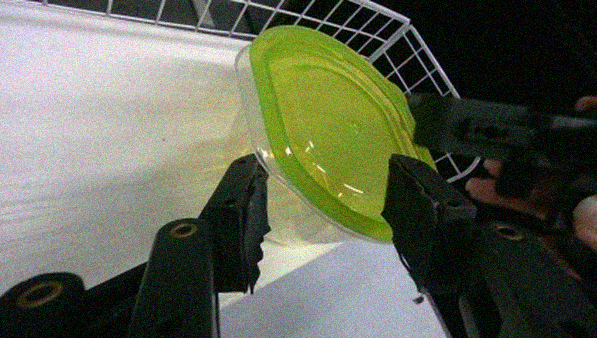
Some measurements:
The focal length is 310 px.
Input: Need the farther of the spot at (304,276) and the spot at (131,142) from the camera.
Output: Of the spot at (304,276) and the spot at (131,142), the one sitting further away is the spot at (304,276).
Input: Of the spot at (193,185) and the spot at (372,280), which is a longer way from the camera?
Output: Of the two, the spot at (193,185) and the spot at (372,280), the farther is the spot at (372,280).
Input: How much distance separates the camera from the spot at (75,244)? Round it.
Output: In this image, the depth of the spot at (75,244) is roughly 0.25 m.
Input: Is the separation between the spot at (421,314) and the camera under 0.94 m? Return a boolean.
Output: True
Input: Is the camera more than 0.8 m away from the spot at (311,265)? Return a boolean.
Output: False
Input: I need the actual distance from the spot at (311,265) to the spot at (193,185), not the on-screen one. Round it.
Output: Measured point to point, the spot at (311,265) and the spot at (193,185) are 0.19 m apart.
